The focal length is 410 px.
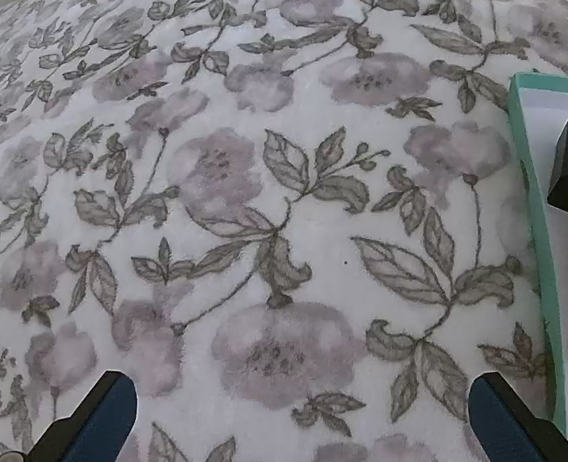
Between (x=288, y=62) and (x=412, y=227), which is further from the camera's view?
(x=288, y=62)

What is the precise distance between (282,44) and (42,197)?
0.230 metres

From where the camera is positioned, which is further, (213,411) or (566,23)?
(566,23)

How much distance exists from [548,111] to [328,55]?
6.56 inches

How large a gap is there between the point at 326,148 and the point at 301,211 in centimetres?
4.7

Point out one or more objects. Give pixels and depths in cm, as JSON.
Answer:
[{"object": "floral blanket", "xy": [235, 202], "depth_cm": 25.4}]

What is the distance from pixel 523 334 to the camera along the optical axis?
0.184 meters

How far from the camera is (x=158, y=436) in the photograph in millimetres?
199

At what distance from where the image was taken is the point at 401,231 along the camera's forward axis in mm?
224

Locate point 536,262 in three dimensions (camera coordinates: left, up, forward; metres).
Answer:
(-0.140, -0.015, 0.198)

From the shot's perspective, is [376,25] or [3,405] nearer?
[3,405]

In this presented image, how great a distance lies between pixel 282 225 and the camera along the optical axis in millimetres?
239

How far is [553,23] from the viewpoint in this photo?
26.1 cm

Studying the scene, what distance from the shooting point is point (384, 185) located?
9.38 inches

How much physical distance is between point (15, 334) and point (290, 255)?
20.9cm

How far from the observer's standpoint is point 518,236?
20.7cm

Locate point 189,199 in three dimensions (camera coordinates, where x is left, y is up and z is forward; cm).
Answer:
(6.1, 2.1, 26.2)

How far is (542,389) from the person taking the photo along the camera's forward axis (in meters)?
0.170
